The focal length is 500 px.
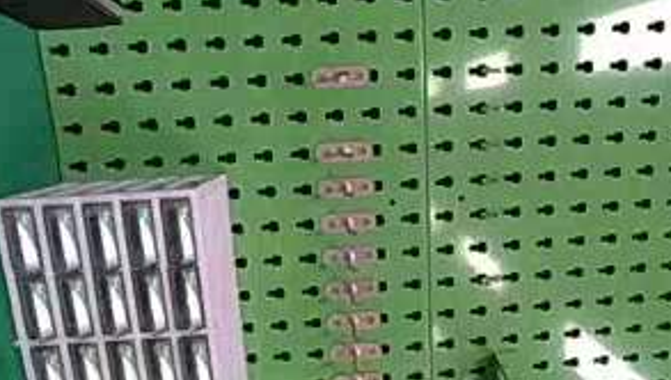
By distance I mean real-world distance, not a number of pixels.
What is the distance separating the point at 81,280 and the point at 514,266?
56.5cm

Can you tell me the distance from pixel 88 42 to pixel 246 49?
0.199 metres

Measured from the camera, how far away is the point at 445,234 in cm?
70.1

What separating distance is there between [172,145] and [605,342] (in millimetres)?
705

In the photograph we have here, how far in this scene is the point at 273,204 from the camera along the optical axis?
692 mm

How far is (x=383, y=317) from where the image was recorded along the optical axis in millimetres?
740

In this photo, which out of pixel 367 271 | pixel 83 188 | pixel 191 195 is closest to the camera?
pixel 191 195

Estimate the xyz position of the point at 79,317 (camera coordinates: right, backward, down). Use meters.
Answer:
(-0.282, -0.551, 0.141)

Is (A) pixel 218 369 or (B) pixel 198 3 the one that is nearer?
(A) pixel 218 369

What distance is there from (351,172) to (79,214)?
1.096 ft

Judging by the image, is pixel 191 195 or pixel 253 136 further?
pixel 253 136

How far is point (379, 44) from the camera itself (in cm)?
66.2

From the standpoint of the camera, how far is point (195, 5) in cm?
65.2

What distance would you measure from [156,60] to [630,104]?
0.646 metres

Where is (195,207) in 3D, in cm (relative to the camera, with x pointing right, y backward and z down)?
(-14.9, -53.9, 1.9)

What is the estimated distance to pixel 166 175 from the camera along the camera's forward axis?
68.3 centimetres

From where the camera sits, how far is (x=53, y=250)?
1.781ft

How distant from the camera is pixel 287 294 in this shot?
71.2 centimetres

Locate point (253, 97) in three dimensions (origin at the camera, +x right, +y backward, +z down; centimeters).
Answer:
(-10.8, -67.0, -12.2)

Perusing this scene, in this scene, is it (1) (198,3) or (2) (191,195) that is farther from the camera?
(1) (198,3)

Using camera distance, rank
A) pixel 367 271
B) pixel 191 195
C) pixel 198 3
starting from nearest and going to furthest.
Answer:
1. pixel 191 195
2. pixel 198 3
3. pixel 367 271

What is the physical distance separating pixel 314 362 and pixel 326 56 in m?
0.441

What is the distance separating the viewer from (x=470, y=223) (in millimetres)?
700
